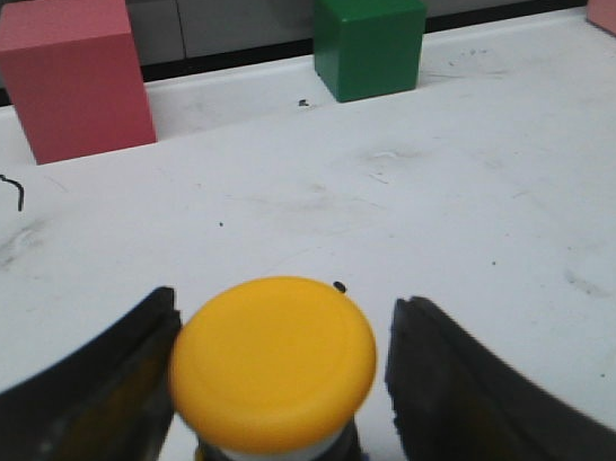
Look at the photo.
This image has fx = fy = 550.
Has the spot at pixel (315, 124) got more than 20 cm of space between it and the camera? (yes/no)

Yes.

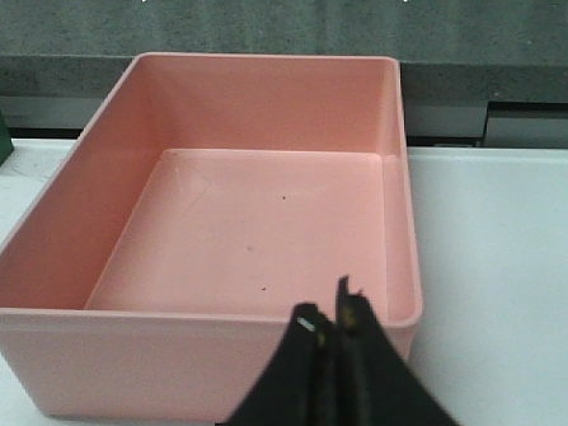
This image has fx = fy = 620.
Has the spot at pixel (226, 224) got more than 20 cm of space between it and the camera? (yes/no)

Yes.

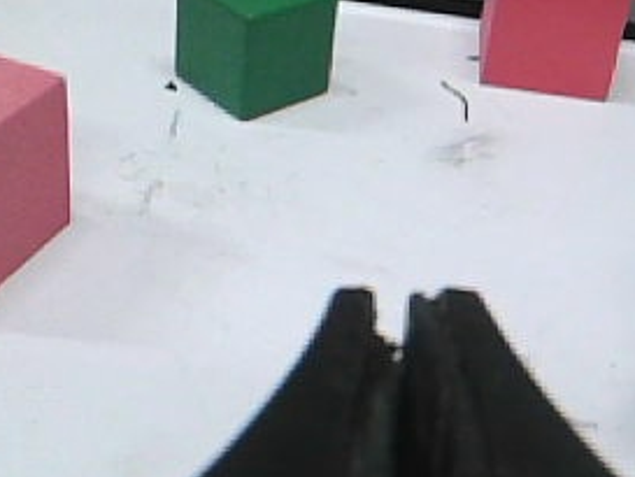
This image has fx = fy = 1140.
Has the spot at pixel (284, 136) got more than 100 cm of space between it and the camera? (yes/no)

No.

